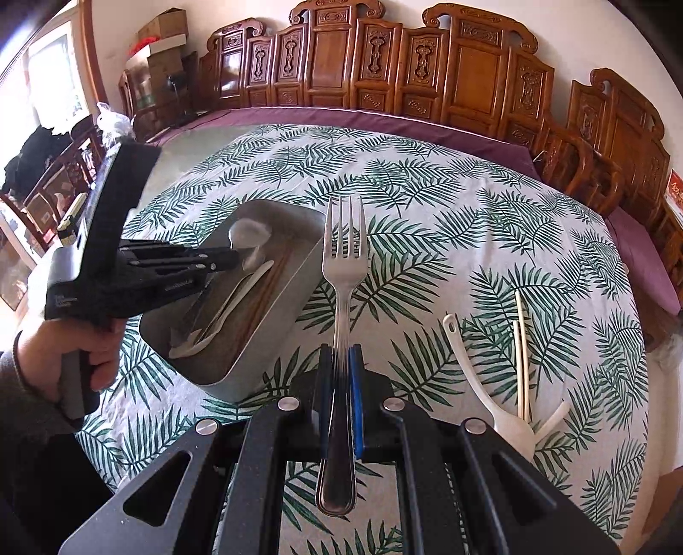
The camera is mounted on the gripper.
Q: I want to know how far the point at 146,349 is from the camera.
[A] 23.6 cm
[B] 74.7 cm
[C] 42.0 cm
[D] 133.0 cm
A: A
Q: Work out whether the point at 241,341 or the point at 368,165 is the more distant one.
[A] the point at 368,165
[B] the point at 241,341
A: A
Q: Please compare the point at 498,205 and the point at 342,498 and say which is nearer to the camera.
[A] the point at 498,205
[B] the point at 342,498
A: B
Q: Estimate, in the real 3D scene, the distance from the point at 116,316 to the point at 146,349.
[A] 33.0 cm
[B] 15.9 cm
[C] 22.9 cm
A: B
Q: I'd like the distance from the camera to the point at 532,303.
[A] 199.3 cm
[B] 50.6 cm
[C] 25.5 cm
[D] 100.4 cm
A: C
